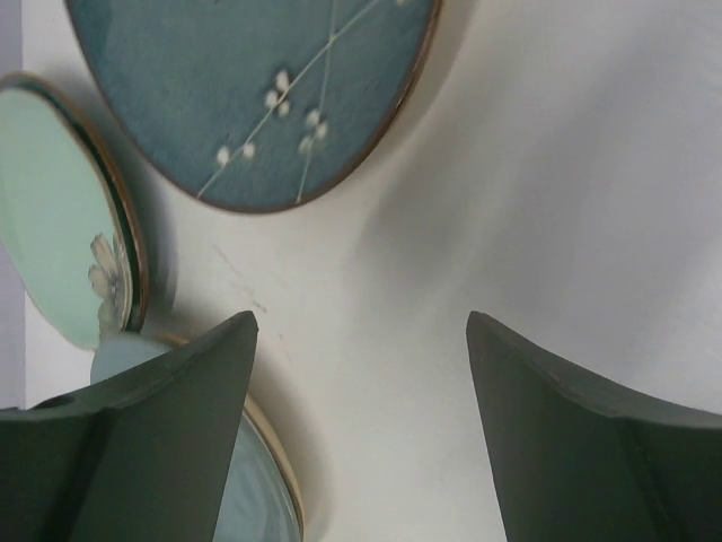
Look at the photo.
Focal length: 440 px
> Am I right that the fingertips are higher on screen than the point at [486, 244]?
no
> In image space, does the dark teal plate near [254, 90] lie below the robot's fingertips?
no
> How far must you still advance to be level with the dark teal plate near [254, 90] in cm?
~12.2 cm
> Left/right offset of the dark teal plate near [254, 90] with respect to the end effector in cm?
left by 5.1 cm
